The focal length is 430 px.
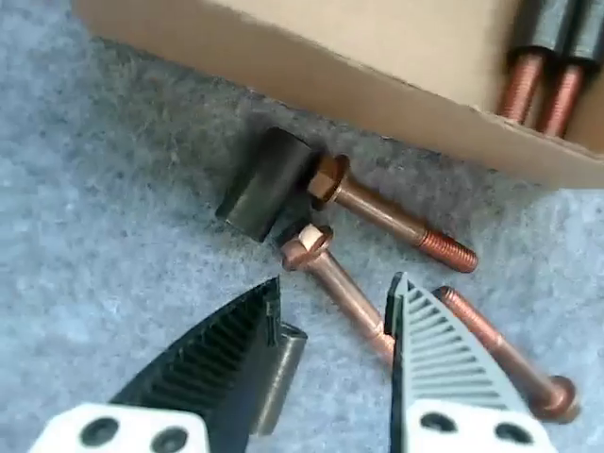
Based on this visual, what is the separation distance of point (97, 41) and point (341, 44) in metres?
0.072

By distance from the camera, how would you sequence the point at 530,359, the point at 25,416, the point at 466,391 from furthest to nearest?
1. the point at 530,359
2. the point at 25,416
3. the point at 466,391

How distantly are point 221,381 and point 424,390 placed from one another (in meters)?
0.040

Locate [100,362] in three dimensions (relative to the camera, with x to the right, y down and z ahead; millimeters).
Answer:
(-59, 43, 131)

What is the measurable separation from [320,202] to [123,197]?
5.9 centimetres

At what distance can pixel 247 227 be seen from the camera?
0.127m

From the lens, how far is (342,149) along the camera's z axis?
0.140 metres

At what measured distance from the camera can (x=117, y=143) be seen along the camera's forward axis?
4.93 inches

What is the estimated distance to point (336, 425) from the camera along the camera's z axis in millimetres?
155

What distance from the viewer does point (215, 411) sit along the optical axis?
0.080 m

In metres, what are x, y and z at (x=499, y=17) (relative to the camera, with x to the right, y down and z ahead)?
(0.070, -0.070, 0.148)

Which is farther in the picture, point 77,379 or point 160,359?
point 77,379

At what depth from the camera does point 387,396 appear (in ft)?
0.522

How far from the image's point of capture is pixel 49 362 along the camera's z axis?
127 mm

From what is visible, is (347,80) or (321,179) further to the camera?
(321,179)

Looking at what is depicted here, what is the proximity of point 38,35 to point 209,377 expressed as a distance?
103mm

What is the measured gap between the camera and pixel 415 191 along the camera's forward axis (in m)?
0.149

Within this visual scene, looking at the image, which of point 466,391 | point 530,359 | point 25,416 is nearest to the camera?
point 466,391

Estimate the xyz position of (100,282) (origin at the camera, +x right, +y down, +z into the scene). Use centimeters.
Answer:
(-5.8, 1.8, 12.8)

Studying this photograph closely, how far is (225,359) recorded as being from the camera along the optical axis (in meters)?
0.095

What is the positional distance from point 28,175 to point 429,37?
0.428ft

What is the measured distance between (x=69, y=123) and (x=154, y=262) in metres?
0.046
